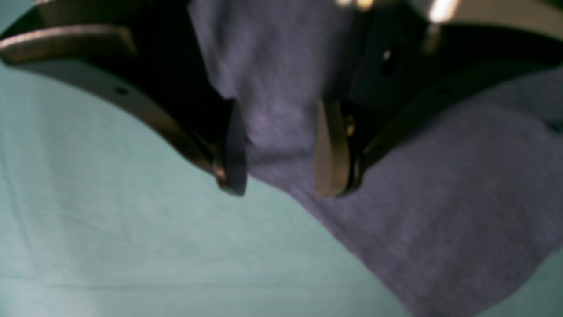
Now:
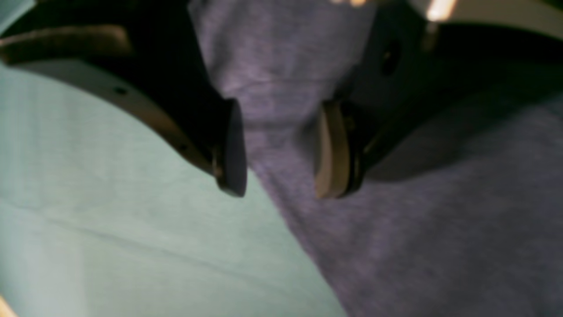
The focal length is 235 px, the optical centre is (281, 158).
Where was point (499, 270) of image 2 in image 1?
[496, 230]
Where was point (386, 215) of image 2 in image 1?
[411, 207]
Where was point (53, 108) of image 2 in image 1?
[22, 163]
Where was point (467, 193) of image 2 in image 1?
[468, 180]
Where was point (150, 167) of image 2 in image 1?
[166, 205]
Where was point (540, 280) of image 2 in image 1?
[525, 231]
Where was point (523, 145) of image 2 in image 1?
[502, 140]
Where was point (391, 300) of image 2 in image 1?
[423, 269]
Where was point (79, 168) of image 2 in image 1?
[73, 221]
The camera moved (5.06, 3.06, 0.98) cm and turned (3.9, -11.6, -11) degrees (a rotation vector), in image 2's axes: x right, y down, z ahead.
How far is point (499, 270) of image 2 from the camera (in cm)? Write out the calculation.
Same point in image 1: (496, 230)
Lens distortion: small
Corrected for the turn = (496, 230) rotated by (-3.9, 11.6, 11) degrees = (588, 326)
Shift in x = 588 - 499 = 89 px
Pixels from centre = 588 - 281 = 307 px
Depth = (focal length * move right - pixels from centre * move ahead) / shift = (235 * 5.06 - 307 * 0.98) / 89 = (1189.1 - 300.86) / 89 = 888.24 / 89 = 10.0 cm
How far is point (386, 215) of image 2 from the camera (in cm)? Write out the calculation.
Same point in image 1: (411, 207)
Lens distortion: small
Corrected for the turn = (411, 207) rotated by (-3.9, 11.6, 11) degrees = (469, 266)
Shift in x = 469 - 386 = 83 px
Pixels from centre = 469 - 281 = 188 px
Depth = (focal length * move right - pixels from centre * move ahead) / shift = (235 * 5.06 - 188 * 0.98) / 83 = (1189.1 - 184.24) / 83 = 1004.86 / 83 = 12.1 cm
